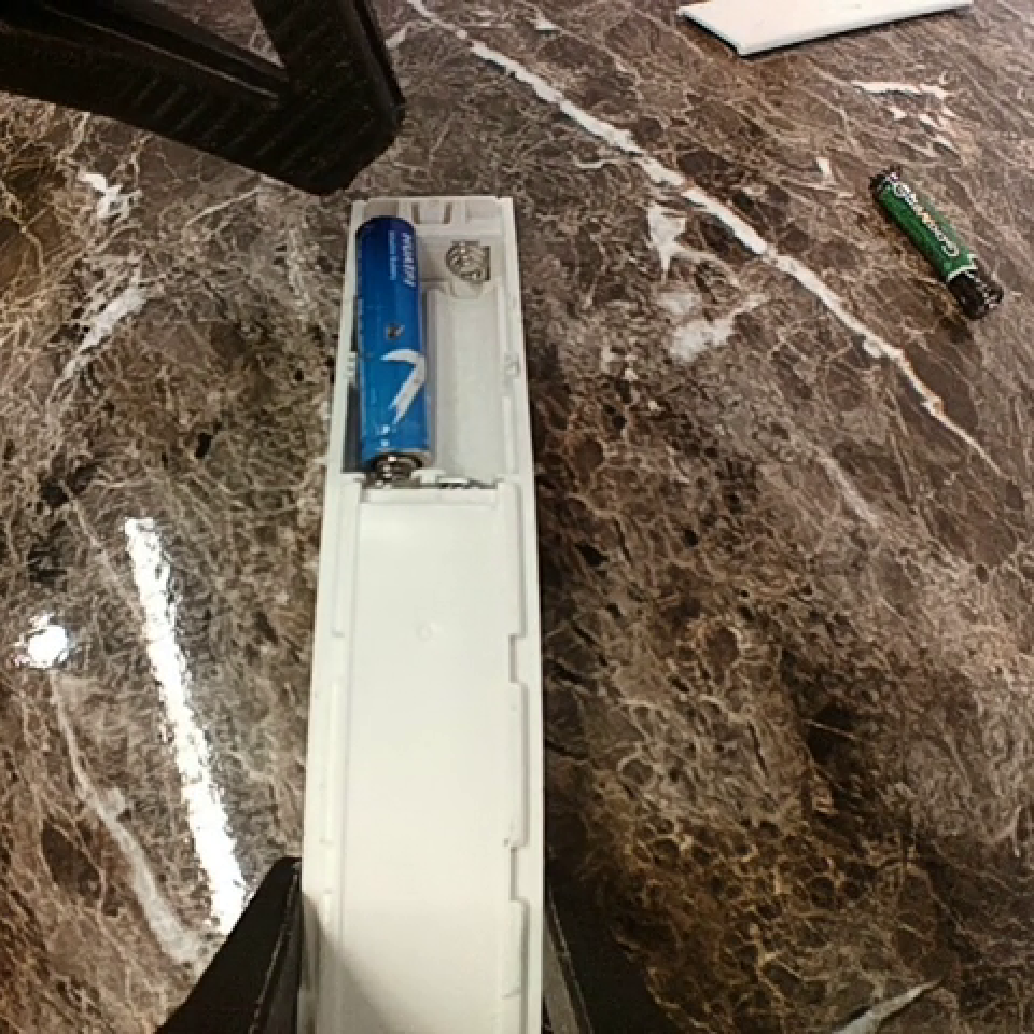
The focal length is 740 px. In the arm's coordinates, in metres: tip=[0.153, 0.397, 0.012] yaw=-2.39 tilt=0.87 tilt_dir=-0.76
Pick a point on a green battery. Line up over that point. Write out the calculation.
Green battery: at (935, 242)
Going straight down, the gripper lands at: (425, 890)
Offset right in the image: about 0.118 m
Offset up in the image: about 0.121 m
Image right, in the arm's axes = (cos(yaw), sin(yaw)) = (cos(-2.39), sin(-2.39)) = (-0.731, -0.683)
Image up, in the arm's axes = (-sin(yaw), cos(yaw)) = (0.683, -0.731)
Move = offset right * image right + offset up * image up = 0.118 * (-0.731, -0.683) + 0.121 * (0.683, -0.731) = (-0.004, -0.169) m
Target = tip + move = (0.153, 0.397) + (-0.004, -0.169) = (0.149, 0.228) m
Length of the move = sqrt((-0.004)^2 + (-0.169)^2) = 0.169 m
Lined up before the move (within 0.02 m)? 0.169 >= 0.02, so no
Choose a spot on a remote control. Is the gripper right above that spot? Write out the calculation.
Remote control: at (421, 714)
Going straight down, the gripper lands at: (425, 890)
Offset right in the image: about 0.001 m
Offset up in the image: about 0.023 m
Image right, in the arm's axes = (cos(yaw), sin(yaw)) = (cos(-2.39), sin(-2.39)) = (-0.731, -0.683)
Image up, in the arm's axes = (-sin(yaw), cos(yaw)) = (0.683, -0.731)
Move = offset right * image right + offset up * image up = 0.001 * (-0.731, -0.683) + 0.023 * (0.683, -0.731) = (0.015, -0.017) m
Target = tip + move = (0.153, 0.397) + (0.015, -0.017) = (0.168, 0.380) m
Length of the move = sqrt(0.015^2 + (-0.017)^2) = 0.023 m
Lined up (within 0.02 m)? 0.023 >= 0.02, so no
